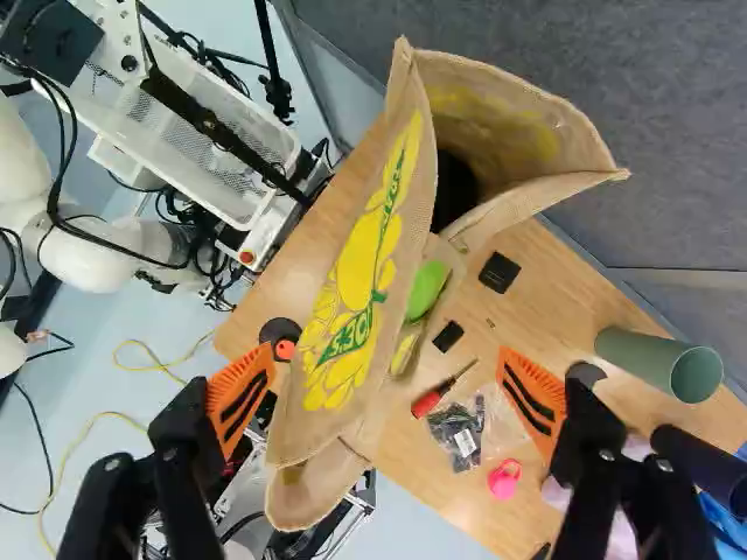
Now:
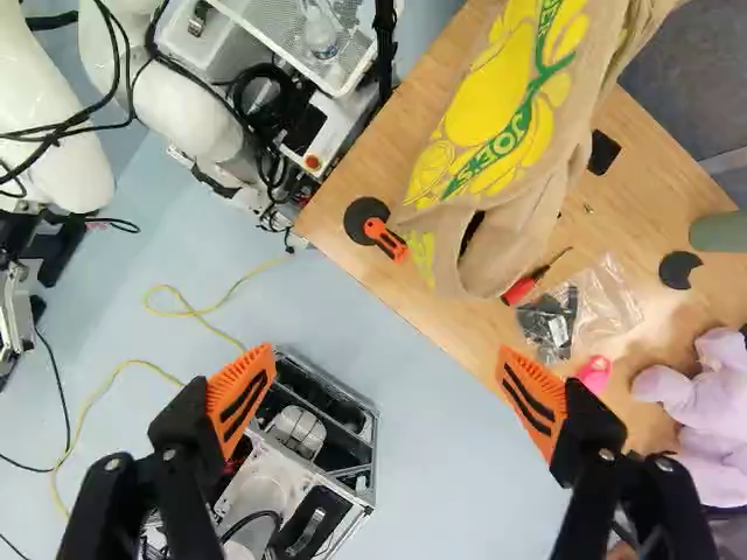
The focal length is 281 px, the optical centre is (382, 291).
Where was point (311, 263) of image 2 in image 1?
hidden
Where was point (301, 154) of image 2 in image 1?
[236, 250]
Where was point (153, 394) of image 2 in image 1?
[126, 444]
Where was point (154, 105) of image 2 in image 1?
[58, 263]
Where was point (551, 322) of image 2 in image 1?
[457, 435]
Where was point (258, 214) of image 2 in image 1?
[204, 295]
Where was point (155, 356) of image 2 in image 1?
[127, 408]
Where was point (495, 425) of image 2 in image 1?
hidden
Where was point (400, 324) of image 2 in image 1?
hidden
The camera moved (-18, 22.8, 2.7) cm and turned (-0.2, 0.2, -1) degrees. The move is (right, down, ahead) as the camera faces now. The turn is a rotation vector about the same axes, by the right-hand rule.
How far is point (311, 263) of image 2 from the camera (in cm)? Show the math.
Same point in image 1: hidden, so can't triangulate
Estimated depth ~ 120.8 cm
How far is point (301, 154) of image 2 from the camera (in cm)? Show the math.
Same point in image 1: (236, 250)
Lens distortion: small
Without the rotation = (236, 250) rotated by (0.2, -0.2, 1) degrees = (235, 246)
Disparity in y = 246 - 154 = 92 px
Pixels from centre = 246 - 291 = -45 px
Depth = (focal length * move down - pixels from centre * move ahead) / disparity = (281 * 22.8 - (-45) * 2.7) / 92 = (6406.8 - (-121.5)) / 92 = 6528.3 / 92 = 71.0 cm
